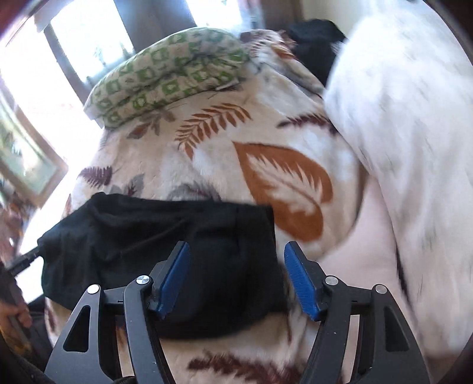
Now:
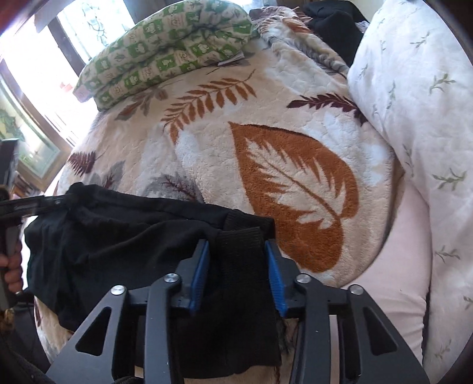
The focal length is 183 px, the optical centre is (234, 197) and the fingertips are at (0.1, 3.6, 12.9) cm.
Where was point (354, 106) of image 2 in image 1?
[329, 122]
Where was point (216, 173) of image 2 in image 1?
[227, 180]
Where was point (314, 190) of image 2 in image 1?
[299, 187]
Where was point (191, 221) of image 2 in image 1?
[213, 213]
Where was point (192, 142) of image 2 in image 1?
[206, 157]
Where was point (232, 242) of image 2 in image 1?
[245, 226]
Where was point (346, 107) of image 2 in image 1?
[322, 125]
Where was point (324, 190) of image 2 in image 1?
[306, 187]
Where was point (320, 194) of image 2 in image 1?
[303, 190]
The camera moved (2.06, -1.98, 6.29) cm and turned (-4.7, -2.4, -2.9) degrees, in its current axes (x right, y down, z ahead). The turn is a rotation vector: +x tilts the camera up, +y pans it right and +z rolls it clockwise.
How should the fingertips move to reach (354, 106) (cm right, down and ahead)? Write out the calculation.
Same point in image 1: (329, 122)
Lens distortion: too large to triangulate
Depth by eye ≈ 17.6 cm
Right of the camera ≈ 15.5 cm
Down from the camera ≈ -11.8 cm
From the fingertips = (right, down, depth) − fingertips = (15.5, -11.8, 17.6) − (0.1, 3.6, 12.9) = (15.4, -15.4, 4.7) cm
Between the fingers? no
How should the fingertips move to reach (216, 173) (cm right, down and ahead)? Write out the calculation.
Same point in image 1: (227, 180)
Lens distortion: small
Corrected for the turn = (227, 180) rotated by (4.7, 2.4, 2.9) degrees = (236, 165)
Disparity in x = 236 − 216 = 20 px
Pixels from centre = 236 − 234 = 2 px
Depth = (focal length × move right − pixels from centre × move ahead) ÷ disparity = (183 × 2.06 − 2 × 6.29) ÷ 20 = (376.98 − 12.58) ÷ 20 = 364.4 ÷ 20 = 18.2 cm
Right of the camera = (x − centre x) × depth ÷ focal length = (216 − 234) × 18.2 ÷ 183 = -1.8 cm
Down from the camera = (y − centre y) × depth ÷ focal length = (173 − 197) × 18.2 ÷ 183 = -2.4 cm
From the fingertips = (right, down, depth) − fingertips = (-1.8, -2.4, 18.2) − (0.1, 3.6, 12.9) = (-1.9, -6.0, 5.3) cm
Between the fingers? no
